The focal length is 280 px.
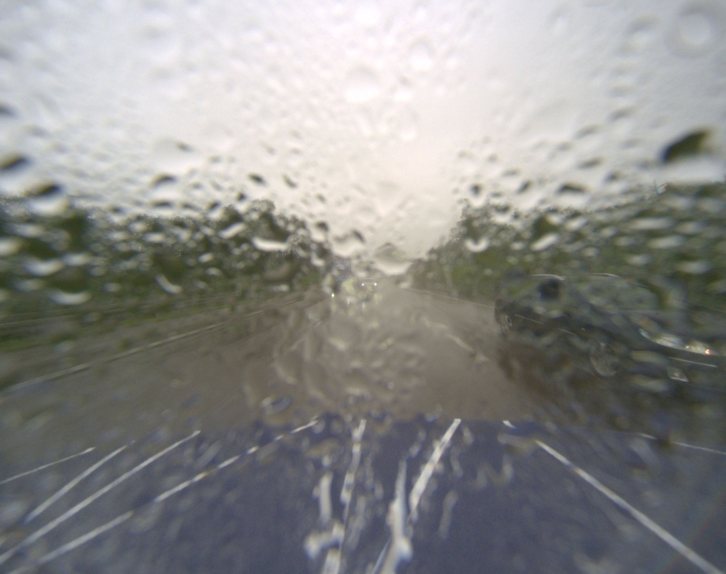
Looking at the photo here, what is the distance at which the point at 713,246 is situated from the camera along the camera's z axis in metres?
5.70

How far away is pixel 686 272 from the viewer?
20.0 ft

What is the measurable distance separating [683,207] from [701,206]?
6.84 m

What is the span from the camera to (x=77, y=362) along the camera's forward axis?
6.26 metres

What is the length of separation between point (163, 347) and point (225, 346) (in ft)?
5.64

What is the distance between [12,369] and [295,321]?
23.5 ft

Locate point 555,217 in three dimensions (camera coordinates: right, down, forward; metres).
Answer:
(29.27, -10.61, 41.89)

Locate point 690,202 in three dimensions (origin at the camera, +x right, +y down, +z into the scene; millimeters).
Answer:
(30267, -7816, 25400)

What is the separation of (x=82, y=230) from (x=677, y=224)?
277 ft

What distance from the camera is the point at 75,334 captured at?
10.8 m

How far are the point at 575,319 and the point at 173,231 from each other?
77942 millimetres

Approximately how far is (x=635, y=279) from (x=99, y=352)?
47.4ft

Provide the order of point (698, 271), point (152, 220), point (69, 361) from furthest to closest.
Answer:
point (152, 220)
point (69, 361)
point (698, 271)

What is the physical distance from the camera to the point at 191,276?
93.1 ft

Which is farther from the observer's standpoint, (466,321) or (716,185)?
(716,185)

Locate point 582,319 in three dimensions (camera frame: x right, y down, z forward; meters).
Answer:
(4.06, 0.58, 5.13)

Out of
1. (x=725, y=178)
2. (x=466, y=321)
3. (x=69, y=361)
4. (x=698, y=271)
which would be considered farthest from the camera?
(x=725, y=178)

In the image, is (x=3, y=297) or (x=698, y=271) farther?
(x=3, y=297)

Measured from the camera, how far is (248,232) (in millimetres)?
60757

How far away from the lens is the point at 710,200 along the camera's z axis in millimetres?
24526

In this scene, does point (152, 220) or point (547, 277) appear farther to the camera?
point (152, 220)

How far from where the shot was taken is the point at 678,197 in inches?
1052

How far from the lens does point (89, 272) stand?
48.6m
